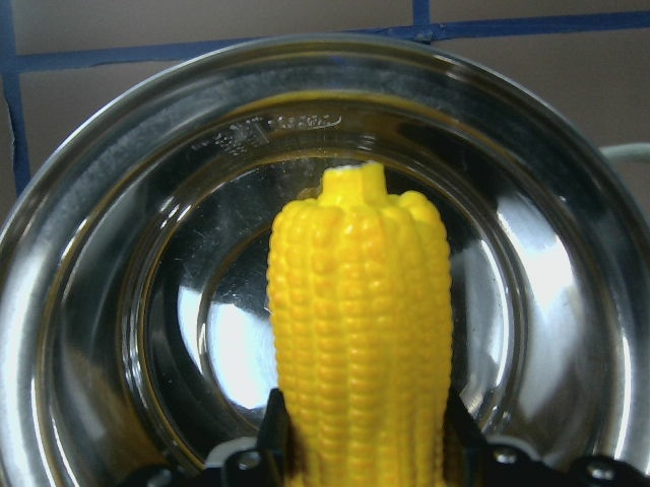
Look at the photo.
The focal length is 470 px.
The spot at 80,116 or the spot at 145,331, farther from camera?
The spot at 80,116 is more distant.
